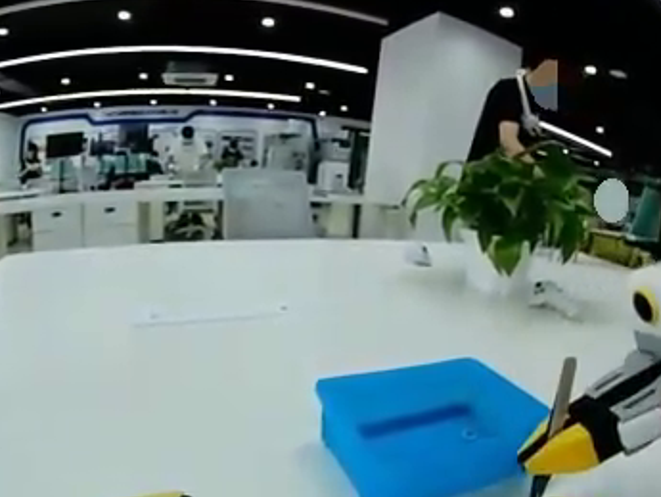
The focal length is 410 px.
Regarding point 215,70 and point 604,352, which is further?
point 215,70

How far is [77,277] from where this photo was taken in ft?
2.329

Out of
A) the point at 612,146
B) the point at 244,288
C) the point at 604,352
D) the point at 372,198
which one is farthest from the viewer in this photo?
the point at 612,146

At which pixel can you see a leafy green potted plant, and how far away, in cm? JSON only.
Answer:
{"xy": [514, 212], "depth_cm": 64.5}

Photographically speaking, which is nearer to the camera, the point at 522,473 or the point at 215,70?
the point at 522,473

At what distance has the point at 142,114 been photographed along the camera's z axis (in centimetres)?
479.6

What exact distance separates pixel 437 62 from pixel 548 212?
2685 millimetres

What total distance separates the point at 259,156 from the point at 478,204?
4.699 meters

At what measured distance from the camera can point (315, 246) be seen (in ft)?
3.673

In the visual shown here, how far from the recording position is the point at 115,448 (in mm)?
270

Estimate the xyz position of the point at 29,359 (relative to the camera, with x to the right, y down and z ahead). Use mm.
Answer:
(-375, 117, 383)

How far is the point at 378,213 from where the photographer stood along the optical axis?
3.477 meters

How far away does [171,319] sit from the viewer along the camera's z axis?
548mm

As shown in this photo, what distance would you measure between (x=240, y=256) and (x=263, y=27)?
13.496ft

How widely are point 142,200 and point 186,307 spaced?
217.8cm

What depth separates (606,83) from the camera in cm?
332.9

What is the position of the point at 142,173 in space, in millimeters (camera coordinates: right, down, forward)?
(-2364, -995, 4665)

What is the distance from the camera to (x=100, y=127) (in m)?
4.660
